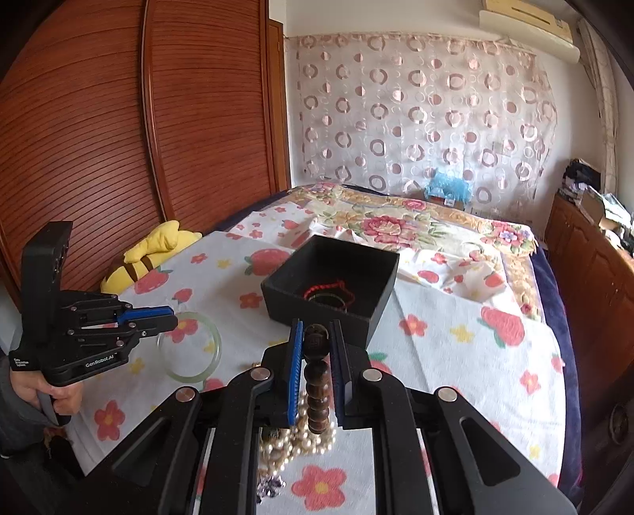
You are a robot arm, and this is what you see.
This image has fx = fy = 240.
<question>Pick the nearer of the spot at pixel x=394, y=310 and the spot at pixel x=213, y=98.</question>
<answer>the spot at pixel x=394, y=310</answer>
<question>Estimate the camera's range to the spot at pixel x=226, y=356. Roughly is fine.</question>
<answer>0.25 metres</answer>
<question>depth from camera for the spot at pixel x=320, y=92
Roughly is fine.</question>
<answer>1.78 metres</answer>
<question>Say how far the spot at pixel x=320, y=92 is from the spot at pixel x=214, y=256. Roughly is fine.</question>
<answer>2.07 metres</answer>
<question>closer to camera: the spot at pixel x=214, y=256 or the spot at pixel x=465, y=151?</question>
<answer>the spot at pixel x=214, y=256</answer>
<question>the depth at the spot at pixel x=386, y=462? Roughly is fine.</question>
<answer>0.04 metres</answer>
